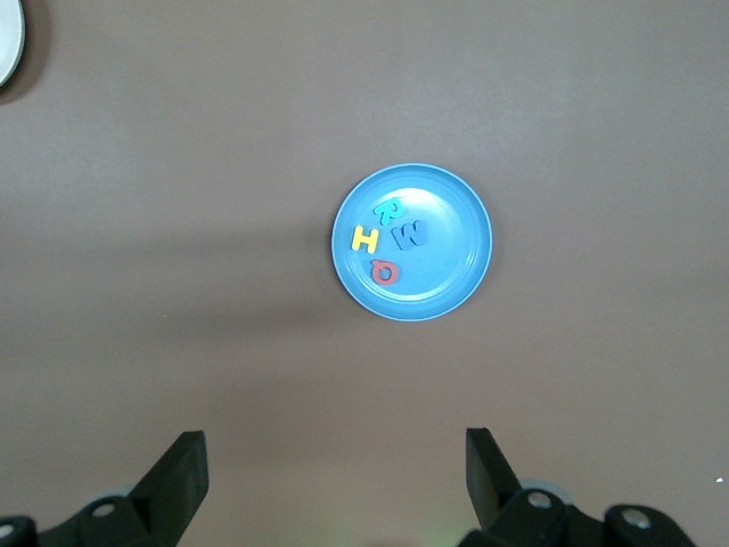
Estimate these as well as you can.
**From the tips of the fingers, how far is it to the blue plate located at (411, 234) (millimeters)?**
412 mm, roughly.

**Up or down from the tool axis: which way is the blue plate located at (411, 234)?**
Go up.

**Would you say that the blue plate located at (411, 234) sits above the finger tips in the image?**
Yes.

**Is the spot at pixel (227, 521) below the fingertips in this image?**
Yes.

